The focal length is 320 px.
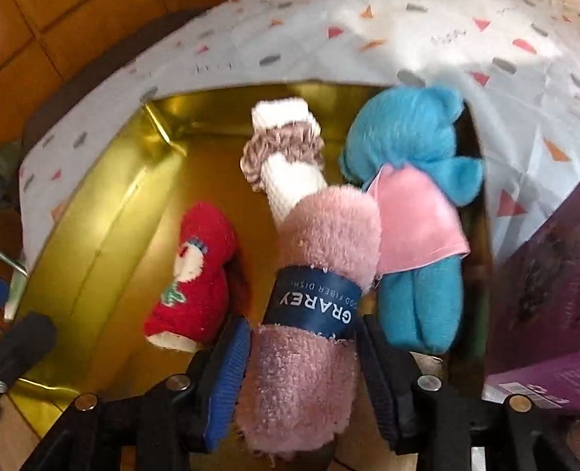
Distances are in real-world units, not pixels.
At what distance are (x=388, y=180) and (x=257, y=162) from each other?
0.264 feet

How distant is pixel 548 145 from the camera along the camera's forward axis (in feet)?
0.663

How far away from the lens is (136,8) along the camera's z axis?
2.306 ft

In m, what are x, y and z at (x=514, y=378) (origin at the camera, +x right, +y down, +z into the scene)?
(0.099, 0.063, 0.105)

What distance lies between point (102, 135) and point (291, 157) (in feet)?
1.030

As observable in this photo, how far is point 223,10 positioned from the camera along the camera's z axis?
53.2cm

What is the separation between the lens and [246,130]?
0.266 metres

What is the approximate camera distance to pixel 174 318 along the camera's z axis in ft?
0.482

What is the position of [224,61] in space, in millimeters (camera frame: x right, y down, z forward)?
(-89, -228, 369)

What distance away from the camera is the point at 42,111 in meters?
0.550

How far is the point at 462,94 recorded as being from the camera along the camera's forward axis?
0.245 meters

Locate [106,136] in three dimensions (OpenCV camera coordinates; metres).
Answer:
(-0.240, -0.129, 0.352)

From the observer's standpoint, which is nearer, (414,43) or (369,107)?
(369,107)

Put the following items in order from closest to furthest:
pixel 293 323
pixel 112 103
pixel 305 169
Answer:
pixel 293 323
pixel 305 169
pixel 112 103

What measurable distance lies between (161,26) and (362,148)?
2.386 feet

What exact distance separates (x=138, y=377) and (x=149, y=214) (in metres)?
0.133

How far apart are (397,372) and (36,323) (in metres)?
0.132

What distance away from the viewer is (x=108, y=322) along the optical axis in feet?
0.668

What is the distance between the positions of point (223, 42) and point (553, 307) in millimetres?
485

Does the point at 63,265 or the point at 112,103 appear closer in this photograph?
the point at 63,265

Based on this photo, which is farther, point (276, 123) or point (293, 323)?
point (276, 123)

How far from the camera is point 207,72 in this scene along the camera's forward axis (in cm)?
36.6

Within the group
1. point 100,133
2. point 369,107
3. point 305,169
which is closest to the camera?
point 369,107
